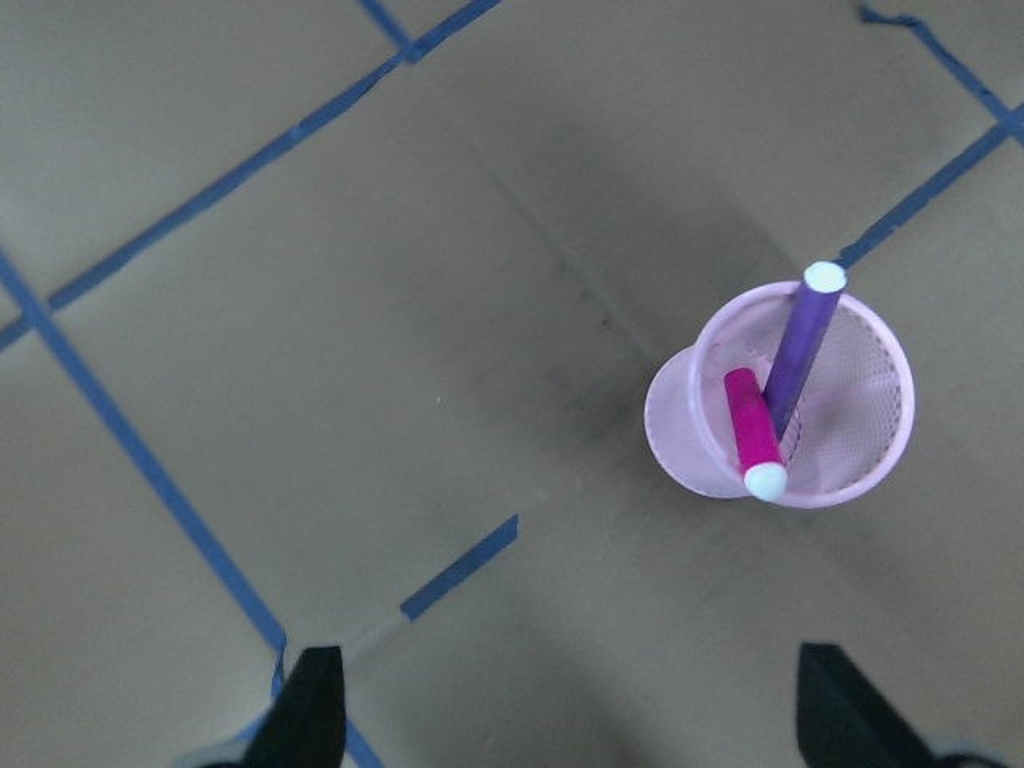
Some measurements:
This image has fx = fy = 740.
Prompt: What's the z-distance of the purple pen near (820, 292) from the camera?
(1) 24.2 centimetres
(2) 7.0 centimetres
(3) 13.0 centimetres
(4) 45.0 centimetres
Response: 1

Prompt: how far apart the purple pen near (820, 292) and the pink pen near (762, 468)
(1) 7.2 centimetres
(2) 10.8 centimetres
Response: 1

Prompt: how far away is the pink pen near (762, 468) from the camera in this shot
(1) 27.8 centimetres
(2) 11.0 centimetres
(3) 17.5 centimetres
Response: 1

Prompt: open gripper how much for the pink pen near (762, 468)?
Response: 1.5 centimetres.

